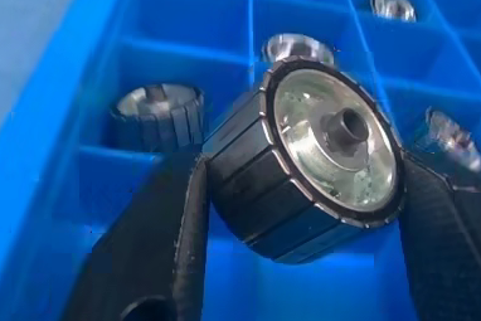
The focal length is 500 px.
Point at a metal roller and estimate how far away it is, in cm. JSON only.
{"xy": [307, 168], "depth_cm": 8.7}
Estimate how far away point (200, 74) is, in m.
0.19
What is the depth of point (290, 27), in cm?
23.6
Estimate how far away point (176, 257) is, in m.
0.07
